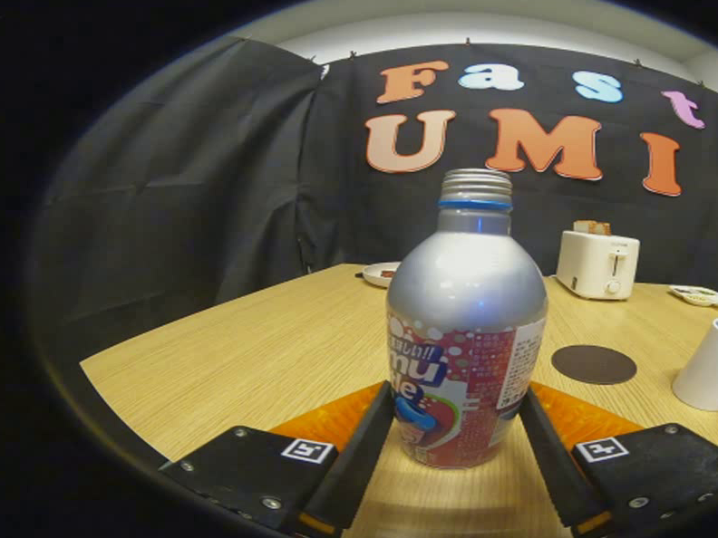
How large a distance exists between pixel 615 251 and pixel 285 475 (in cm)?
56.9

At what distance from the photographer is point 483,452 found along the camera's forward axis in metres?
0.117

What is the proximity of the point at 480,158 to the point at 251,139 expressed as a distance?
0.695 m

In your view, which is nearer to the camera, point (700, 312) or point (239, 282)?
point (700, 312)

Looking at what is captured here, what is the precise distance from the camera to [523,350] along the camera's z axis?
0.327ft

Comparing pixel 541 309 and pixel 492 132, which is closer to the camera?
pixel 541 309

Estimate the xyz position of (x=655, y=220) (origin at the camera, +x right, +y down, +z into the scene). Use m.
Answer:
(0.754, -0.174, 0.478)

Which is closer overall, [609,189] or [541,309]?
[541,309]

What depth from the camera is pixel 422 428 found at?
12.0 centimetres

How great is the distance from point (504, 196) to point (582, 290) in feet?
1.518

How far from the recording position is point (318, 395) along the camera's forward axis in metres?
0.225

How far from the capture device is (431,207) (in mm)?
821

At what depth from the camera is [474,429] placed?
0.110m

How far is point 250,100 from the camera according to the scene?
0.752 meters

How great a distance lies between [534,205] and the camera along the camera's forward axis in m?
0.671

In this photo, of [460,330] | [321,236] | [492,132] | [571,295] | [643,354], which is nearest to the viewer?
[460,330]

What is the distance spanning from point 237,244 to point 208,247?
100mm

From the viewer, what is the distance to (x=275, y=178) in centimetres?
91.3

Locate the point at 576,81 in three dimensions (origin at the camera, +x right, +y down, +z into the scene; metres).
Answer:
(0.549, -0.662, 0.515)

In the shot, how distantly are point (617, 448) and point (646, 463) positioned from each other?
0.013 m

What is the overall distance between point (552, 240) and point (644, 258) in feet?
0.919

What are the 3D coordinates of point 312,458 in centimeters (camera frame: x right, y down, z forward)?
(-1.9, 6.4, 7.3)

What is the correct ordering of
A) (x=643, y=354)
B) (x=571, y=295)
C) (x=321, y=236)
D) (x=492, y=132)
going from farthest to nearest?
1. (x=321, y=236)
2. (x=492, y=132)
3. (x=571, y=295)
4. (x=643, y=354)
